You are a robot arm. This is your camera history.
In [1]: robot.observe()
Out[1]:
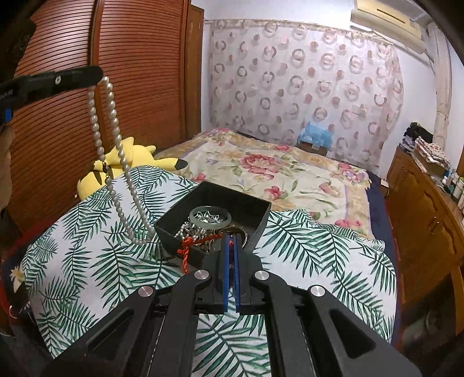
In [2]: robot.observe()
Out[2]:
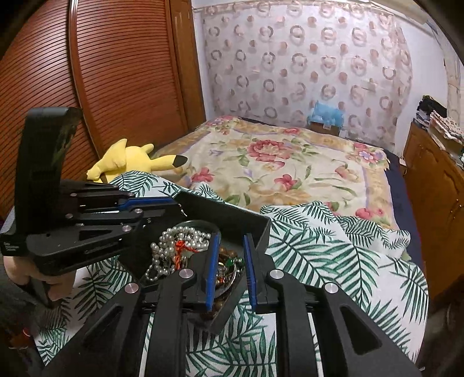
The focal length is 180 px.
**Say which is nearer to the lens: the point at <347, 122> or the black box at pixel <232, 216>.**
the black box at pixel <232, 216>

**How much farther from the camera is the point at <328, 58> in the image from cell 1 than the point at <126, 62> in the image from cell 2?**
21.9 inches

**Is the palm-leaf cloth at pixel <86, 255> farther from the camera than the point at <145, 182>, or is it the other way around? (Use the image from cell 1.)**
the point at <145, 182>

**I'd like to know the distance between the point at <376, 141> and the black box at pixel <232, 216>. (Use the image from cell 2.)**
~77.6 inches

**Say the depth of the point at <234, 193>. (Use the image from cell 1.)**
~11.6 inches

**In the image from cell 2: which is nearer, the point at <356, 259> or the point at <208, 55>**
the point at <356, 259>

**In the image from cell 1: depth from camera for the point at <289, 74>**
~60.3 inches

